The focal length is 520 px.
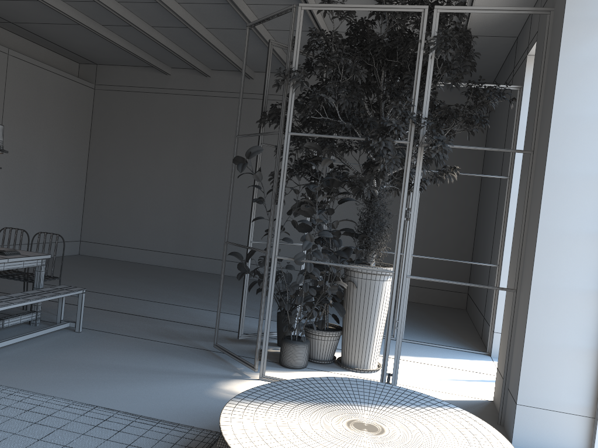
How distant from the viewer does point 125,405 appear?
3853 mm

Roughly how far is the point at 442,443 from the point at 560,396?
4.67ft

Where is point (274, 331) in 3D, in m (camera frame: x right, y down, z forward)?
(-0.31, 1.37, 6.61)

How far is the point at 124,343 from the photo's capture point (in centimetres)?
537

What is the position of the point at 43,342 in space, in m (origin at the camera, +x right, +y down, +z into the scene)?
(-2.53, 1.18, 5.12)

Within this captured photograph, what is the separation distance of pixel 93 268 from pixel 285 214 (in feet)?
12.8

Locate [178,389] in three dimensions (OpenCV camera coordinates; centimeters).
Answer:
(-100, 137, 428)

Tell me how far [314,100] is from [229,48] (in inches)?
206

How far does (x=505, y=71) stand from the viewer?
26.9ft

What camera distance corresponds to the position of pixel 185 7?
7.54 metres

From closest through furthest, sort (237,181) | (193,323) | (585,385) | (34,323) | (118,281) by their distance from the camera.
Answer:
(585,385) → (34,323) → (193,323) → (118,281) → (237,181)

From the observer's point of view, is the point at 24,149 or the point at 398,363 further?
the point at 24,149

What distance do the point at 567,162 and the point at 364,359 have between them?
2698 mm

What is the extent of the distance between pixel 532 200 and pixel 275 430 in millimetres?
2726

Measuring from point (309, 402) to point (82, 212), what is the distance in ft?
32.4

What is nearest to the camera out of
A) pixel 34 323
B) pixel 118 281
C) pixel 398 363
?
pixel 398 363

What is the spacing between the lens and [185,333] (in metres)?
6.04

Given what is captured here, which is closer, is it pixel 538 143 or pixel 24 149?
pixel 538 143

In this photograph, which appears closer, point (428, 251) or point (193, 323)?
point (193, 323)

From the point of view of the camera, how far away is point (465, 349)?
663cm

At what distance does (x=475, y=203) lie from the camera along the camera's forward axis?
9.85 metres

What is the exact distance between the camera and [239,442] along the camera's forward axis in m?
2.65

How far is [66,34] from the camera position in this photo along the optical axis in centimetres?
954
